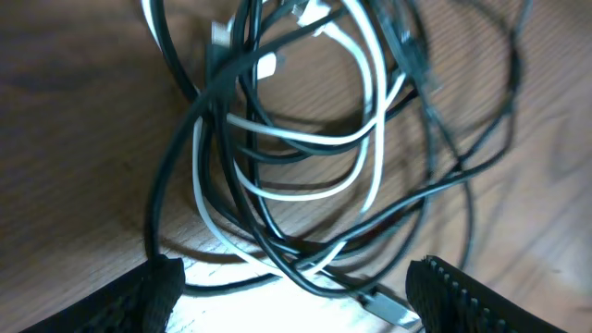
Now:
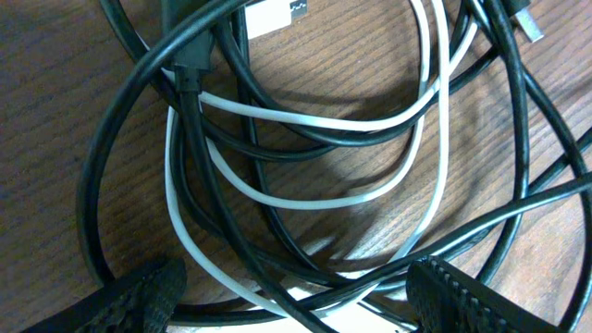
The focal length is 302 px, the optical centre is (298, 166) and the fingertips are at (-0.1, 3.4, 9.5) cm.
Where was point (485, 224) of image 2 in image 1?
[406, 201]
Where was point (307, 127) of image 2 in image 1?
[293, 140]
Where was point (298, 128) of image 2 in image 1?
[287, 140]
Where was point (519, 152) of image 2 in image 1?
[428, 164]
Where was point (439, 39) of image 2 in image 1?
[377, 83]
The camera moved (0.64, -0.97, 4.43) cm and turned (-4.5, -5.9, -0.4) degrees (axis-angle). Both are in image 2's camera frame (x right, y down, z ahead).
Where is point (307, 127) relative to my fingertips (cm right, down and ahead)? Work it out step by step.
Match in image 1: (293, 140)
Lens distortion: small, but the parallax is too slight for a reliable depth
Depth: about 9.7 cm
Right of the camera = (x - centre x) * depth / focal length = (307 - 298) * 9.7 / 302 = 0.3 cm
Down from the camera = (y - centre y) * depth / focal length = (127 - 166) * 9.7 / 302 = -1.3 cm
Offset = (right, down, depth) - fingertips = (0.3, -1.3, 9.7) - (-0.1, 3.4, 9.5) = (0.4, -4.7, 0.2) cm
Would closing now pinch that exact spot? no
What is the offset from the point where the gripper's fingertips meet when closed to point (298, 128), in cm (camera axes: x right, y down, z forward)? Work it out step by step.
Match in image 1: (287, 140)
Lens distortion: small, but the parallax is too slight for a reliable depth
Depth: about 9.6 cm
Right of the camera = (x - centre x) * depth / focal length = (298 - 298) * 9.6 / 302 = 0.0 cm
Down from the camera = (y - centre y) * depth / focal length = (128 - 166) * 9.6 / 302 = -1.2 cm
Offset = (right, down, depth) - fingertips = (0.0, -1.2, 9.6) - (-0.1, 3.4, 9.5) = (0.1, -4.6, 0.1) cm
Would closing now pinch that exact spot? no
